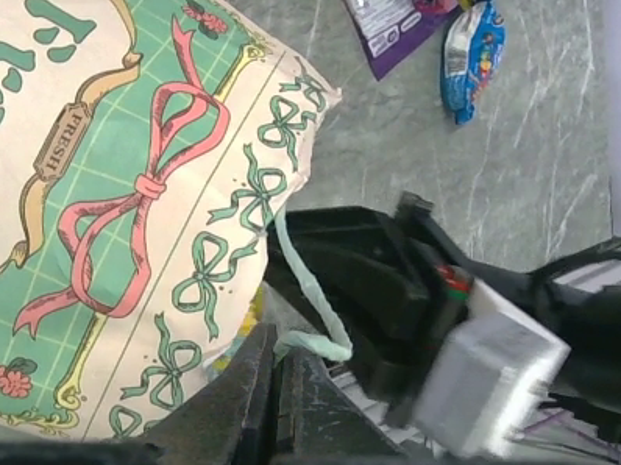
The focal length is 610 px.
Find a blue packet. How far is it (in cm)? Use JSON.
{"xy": [476, 36], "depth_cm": 54.5}
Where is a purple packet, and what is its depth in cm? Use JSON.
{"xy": [390, 24], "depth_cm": 49.9}
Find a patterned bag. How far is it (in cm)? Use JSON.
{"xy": [78, 222], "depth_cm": 18.8}
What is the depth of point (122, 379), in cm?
19.6
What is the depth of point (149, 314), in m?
0.196
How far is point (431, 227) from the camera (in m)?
0.295
